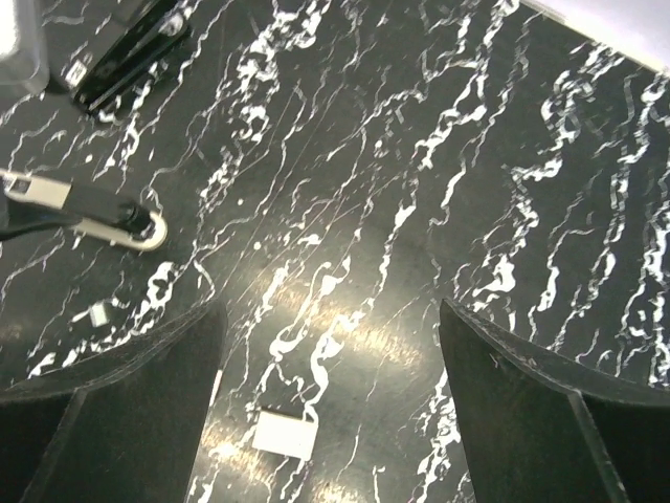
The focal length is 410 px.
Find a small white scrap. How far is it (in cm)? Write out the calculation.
Position in the image: (285, 435)
Edges: (255, 428), (314, 442)
Apparent size = √((314 − 255)² + (442 − 428)²) = 61 px
Physical size ≈ 5.4 cm
Depth = focal length × physical size / apparent size = 410 × 5.4 / 61 = 36.3 cm
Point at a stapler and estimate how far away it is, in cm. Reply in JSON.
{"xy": [142, 30], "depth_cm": 40.1}
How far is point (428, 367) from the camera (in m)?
0.405
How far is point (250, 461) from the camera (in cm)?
36.6
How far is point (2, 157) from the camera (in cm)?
39.5
